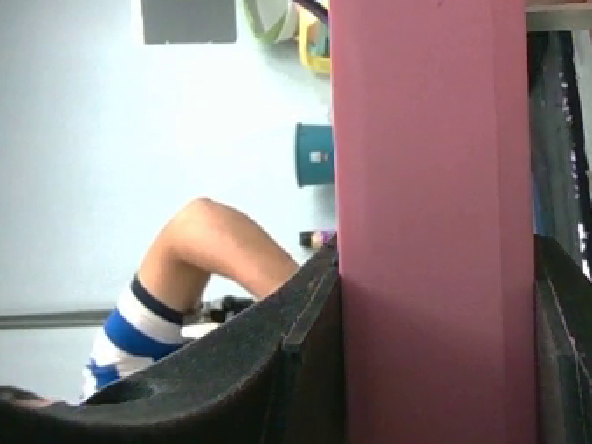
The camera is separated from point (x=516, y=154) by 10.9 cm.
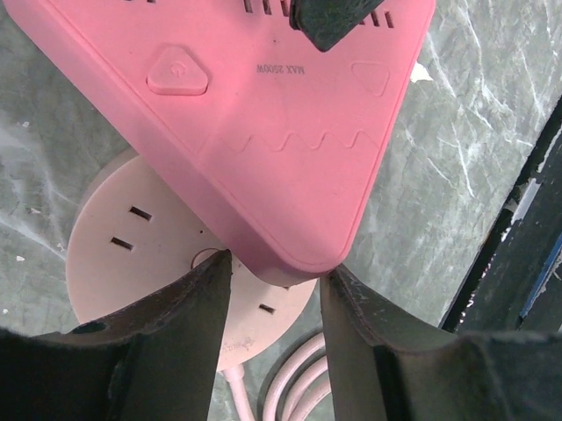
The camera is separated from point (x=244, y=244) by 10.8 cm.
